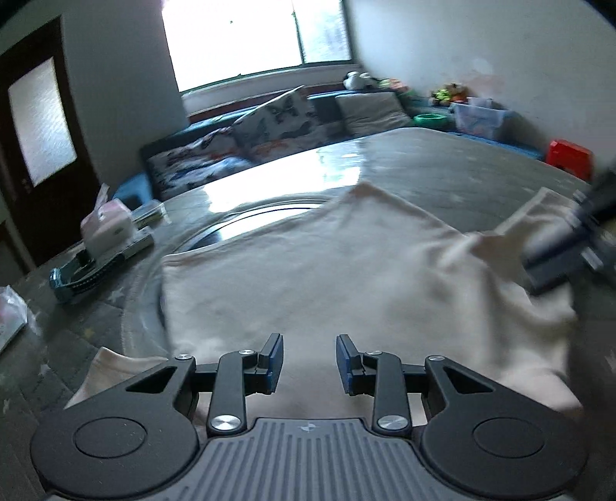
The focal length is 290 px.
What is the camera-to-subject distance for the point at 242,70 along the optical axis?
7.496 ft

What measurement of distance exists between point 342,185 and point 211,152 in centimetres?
160.5

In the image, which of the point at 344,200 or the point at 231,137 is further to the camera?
the point at 231,137

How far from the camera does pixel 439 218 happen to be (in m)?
0.299

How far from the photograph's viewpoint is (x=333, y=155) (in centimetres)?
55.6

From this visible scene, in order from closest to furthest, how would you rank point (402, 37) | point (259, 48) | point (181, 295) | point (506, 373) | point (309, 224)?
point (506, 373), point (181, 295), point (309, 224), point (402, 37), point (259, 48)

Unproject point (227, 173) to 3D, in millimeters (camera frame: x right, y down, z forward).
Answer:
(-498, -584, 1604)

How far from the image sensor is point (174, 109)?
165.0cm

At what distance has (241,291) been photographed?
9.94 inches

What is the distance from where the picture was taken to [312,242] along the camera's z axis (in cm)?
29.9

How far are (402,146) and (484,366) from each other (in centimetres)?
53.7

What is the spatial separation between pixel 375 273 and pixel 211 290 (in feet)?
0.501

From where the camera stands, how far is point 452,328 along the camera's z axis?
16.9 centimetres

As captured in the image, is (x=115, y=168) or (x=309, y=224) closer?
(x=309, y=224)

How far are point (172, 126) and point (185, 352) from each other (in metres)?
2.070

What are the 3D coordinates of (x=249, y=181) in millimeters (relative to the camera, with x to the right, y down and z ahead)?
(-114, -166, 507)

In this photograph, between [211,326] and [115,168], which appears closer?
[211,326]

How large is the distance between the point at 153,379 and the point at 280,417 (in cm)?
8.8

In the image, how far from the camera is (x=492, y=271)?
0.644 feet

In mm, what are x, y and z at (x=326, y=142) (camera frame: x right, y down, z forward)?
(122, -960, 1990)

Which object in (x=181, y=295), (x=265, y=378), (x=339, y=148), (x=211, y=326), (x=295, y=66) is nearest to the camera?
(x=265, y=378)

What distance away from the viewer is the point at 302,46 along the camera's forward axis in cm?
238.9

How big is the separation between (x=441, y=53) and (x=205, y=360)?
2.776 metres
